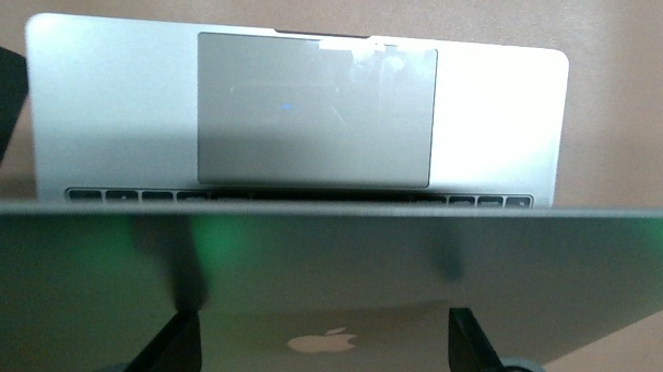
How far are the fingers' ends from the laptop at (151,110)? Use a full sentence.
The separation between the fingertips and the laptop at (151,110) measures 148 millimetres.
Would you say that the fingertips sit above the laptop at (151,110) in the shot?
No.
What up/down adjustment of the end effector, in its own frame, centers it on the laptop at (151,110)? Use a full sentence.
The up/down offset of the laptop at (151,110) from the tool axis, in the gripper's own frame, is 83 millimetres up.
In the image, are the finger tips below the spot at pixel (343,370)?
No.
